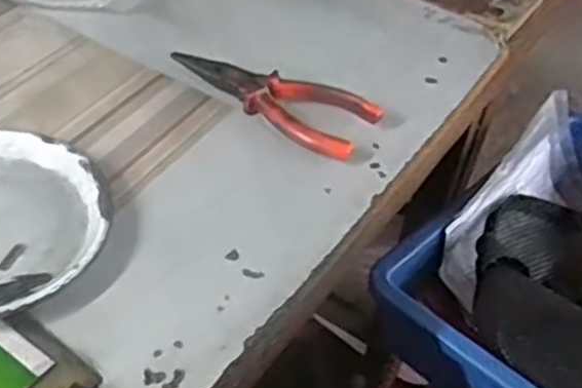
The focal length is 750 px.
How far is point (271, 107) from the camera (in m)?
0.49
